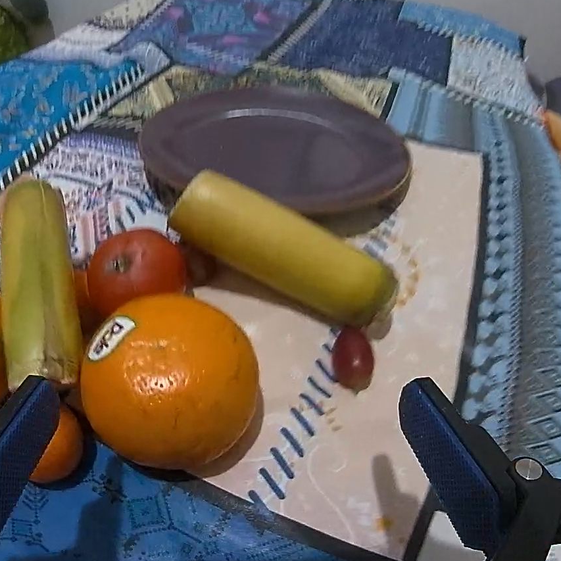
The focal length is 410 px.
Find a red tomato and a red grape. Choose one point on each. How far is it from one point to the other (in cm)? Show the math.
Red tomato: pixel (134, 268), depth ≈ 17.3 cm
Red grape: pixel (352, 353), depth ≈ 17.1 cm
Offset in the image plane ≈ 10.2 cm
Depth offset = 17.3 − 17.1 = 0.2 cm
Straight-line distance = √(offset in the image plane² + depth offset²) = √(10.2² + 0.2²) = 10.2 cm
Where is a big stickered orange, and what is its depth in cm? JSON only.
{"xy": [166, 381], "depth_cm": 12.5}
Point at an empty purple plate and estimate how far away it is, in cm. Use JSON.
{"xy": [271, 149], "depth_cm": 29.4}
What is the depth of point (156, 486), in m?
0.141
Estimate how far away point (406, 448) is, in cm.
15.0
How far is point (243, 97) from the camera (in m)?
0.334
